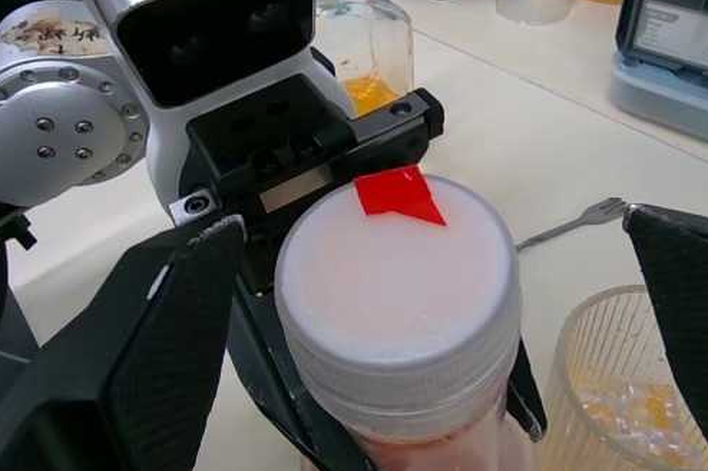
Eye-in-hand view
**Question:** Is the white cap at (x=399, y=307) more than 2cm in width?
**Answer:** yes

